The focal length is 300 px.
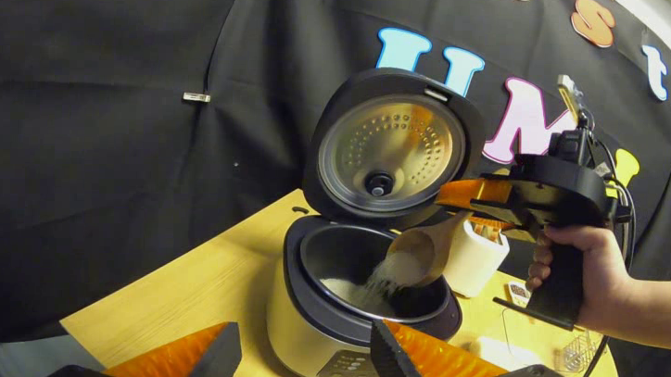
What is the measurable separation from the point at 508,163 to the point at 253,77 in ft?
2.810

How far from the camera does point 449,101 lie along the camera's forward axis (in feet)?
1.075

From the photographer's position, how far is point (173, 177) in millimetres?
855

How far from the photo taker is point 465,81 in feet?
2.571

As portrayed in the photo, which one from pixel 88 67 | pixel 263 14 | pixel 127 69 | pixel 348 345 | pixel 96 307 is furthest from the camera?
pixel 263 14

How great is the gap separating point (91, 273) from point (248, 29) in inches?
39.68

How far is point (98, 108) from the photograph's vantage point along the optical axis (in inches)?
20.15

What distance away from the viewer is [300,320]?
0.250m

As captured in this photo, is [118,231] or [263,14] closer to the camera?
[118,231]

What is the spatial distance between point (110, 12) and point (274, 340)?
79.3 cm

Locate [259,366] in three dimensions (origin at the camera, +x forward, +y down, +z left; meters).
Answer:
(0.295, 0.250, 0.087)

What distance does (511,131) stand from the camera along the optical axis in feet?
2.562

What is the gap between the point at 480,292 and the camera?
649mm

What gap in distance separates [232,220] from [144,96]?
566 millimetres

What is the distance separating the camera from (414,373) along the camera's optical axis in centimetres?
8.8

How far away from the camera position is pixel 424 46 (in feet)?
2.580

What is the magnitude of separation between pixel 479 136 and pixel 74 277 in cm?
100.8

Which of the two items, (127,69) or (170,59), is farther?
(170,59)

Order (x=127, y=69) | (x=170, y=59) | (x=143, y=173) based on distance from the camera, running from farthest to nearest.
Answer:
(x=143, y=173) → (x=170, y=59) → (x=127, y=69)

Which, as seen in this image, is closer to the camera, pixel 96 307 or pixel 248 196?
pixel 96 307

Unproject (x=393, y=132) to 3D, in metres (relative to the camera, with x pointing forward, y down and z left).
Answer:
(0.380, -0.083, -0.077)

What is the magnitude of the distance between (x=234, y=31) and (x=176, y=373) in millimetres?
1015

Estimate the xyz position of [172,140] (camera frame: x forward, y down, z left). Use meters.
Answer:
(0.799, -0.171, 0.495)
